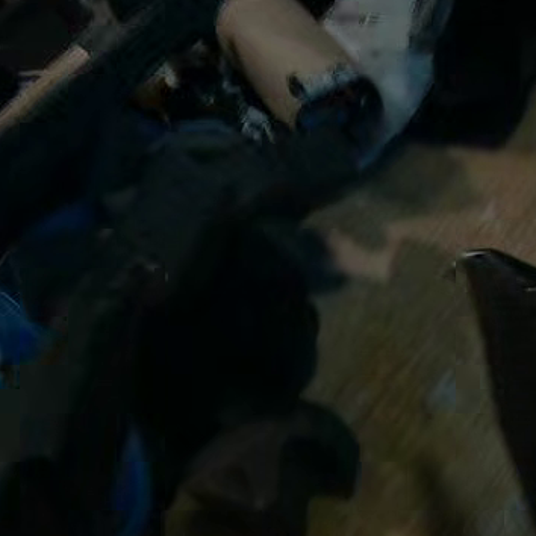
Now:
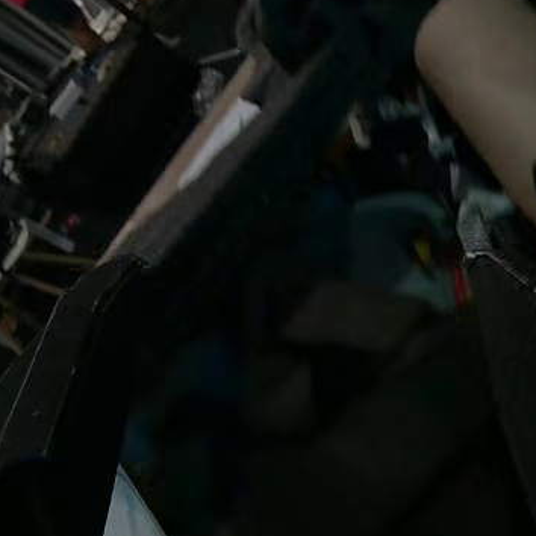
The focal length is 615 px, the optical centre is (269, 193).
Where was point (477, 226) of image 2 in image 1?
[245, 136]
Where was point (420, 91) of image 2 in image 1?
[219, 51]
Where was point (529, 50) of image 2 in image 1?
[294, 20]
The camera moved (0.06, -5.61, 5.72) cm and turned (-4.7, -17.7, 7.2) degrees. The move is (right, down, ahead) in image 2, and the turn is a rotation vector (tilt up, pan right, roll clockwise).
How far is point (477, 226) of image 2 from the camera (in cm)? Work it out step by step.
Match in image 1: (245, 136)
Lens distortion: small
Without the rotation = (245, 136) rotated by (4.7, 17.7, -7.2) degrees = (429, 73)
Parallax in y = 73 - 226 = -153 px
Pixels from centre = 73 - 193 = -120 px
Depth = (focal length · move down - pixels from centre · move ahead) / parallax = (615 · (-5.61) - (-120) · 5.72) / (-153) = (-3450.15 - (-686.4)) / (-153) = -2763.75 / (-153) = 18.1 cm
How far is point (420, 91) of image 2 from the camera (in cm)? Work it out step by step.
Match in image 1: (219, 51)
Lens distortion: small
Without the rotation = (219, 51) rotated by (4.7, 17.7, -7.2) degrees = (390, -11)
Parallax in y = -11 - 91 = -102 px
Pixels from centre = -11 - 193 = -204 px
Depth = (focal length · move down - pixels from centre · move ahead) / parallax = (615 · (-5.61) - (-204) · 5.72) / (-102) = (-3450.15 - (-1166.88)) / (-102) = -2283.27 / (-102) = 22.4 cm
